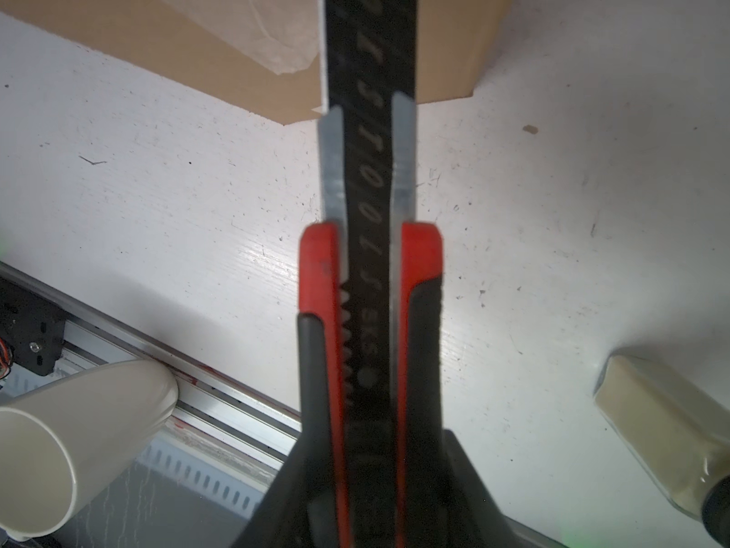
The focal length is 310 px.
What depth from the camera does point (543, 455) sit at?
0.244m

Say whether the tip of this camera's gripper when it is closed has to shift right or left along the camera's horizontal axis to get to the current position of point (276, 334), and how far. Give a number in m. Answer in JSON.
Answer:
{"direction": "left", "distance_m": 0.078}

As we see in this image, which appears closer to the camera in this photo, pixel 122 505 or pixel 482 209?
pixel 482 209

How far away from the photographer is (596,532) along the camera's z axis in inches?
9.90

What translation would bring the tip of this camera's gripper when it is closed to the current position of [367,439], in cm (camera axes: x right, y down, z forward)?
(-0.2, -1.8, -3.2)

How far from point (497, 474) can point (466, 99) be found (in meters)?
0.275

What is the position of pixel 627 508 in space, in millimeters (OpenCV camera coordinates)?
(213, 177, 241)

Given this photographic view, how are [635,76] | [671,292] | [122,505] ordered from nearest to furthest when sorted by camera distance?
[635,76], [671,292], [122,505]

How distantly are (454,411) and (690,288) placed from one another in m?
0.181

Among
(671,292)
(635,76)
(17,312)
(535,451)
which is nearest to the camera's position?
(635,76)

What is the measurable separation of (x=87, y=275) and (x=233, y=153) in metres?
0.182

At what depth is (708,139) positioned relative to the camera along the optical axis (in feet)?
0.572

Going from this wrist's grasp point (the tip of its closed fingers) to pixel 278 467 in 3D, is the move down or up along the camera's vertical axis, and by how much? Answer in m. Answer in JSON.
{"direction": "down", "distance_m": 0.122}

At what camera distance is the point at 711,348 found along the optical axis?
201 mm

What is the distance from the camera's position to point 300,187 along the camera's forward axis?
23.0 centimetres

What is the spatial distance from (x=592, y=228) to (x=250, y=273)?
0.831 feet

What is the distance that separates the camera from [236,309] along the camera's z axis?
0.873 feet

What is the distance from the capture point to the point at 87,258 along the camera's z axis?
283mm

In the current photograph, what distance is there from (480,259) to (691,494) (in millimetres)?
151

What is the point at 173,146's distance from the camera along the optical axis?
0.792ft

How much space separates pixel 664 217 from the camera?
0.618ft

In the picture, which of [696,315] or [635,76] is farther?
[696,315]

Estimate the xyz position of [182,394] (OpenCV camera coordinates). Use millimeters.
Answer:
(-172, 107, 300)

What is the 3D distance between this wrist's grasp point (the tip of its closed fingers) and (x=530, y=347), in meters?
0.178

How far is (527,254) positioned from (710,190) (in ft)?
0.365

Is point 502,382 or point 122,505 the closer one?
point 502,382

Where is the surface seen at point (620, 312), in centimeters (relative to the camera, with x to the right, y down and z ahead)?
(17.9, 2.5, 20.7)
